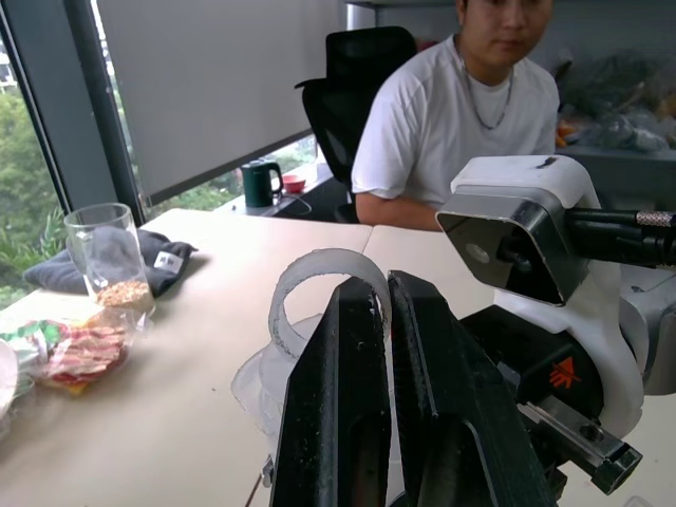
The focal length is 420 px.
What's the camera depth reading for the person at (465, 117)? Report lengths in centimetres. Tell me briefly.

Roughly 86.3 centimetres from the viewpoint.

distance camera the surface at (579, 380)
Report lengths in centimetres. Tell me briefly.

About 13.7 centimetres from the camera.

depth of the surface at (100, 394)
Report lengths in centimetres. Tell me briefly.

Somewhere near 36.8 centimetres.

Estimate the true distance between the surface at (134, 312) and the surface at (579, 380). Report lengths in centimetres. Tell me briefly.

They're about 37.8 centimetres apart.

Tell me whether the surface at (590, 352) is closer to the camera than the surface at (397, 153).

Yes

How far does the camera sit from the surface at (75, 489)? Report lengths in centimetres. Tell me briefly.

29.2 centimetres or so.

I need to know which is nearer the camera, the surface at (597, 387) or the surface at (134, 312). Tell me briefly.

Pretty sure it's the surface at (597, 387).

